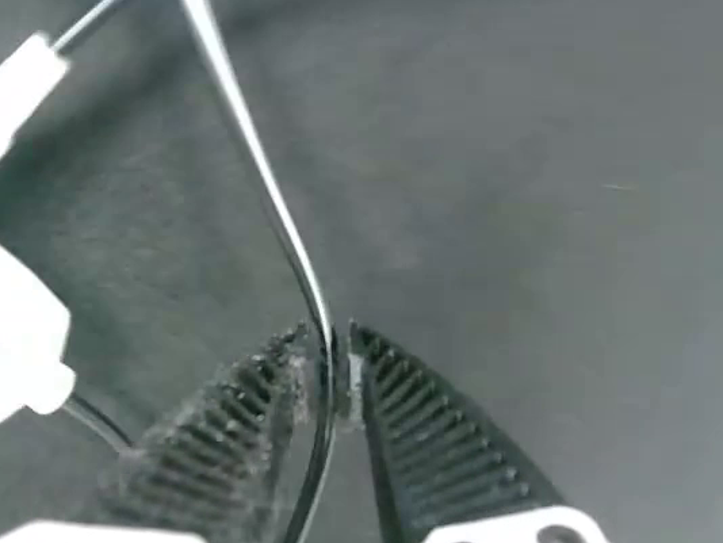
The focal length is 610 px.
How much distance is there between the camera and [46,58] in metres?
0.13

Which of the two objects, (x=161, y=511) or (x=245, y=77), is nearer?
(x=161, y=511)

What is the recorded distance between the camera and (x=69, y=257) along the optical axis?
0.14 meters

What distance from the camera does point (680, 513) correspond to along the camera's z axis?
0.909ft

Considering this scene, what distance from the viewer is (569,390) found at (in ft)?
0.74

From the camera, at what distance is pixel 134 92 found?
0.457 feet

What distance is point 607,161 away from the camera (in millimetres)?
200

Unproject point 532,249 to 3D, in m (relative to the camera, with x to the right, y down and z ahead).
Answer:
(0.056, -0.007, 0.199)

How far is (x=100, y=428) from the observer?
0.16 m

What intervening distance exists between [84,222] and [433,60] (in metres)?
0.10

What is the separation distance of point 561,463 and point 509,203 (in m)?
0.11

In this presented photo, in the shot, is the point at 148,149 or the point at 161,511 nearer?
the point at 161,511

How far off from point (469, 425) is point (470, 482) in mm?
11

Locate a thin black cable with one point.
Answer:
(251, 146)

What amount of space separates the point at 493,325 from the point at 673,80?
0.10 m

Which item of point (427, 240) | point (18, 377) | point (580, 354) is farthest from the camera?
point (580, 354)

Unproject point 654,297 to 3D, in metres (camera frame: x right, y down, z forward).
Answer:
(0.109, 0.010, 0.229)

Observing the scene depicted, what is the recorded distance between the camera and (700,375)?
253mm
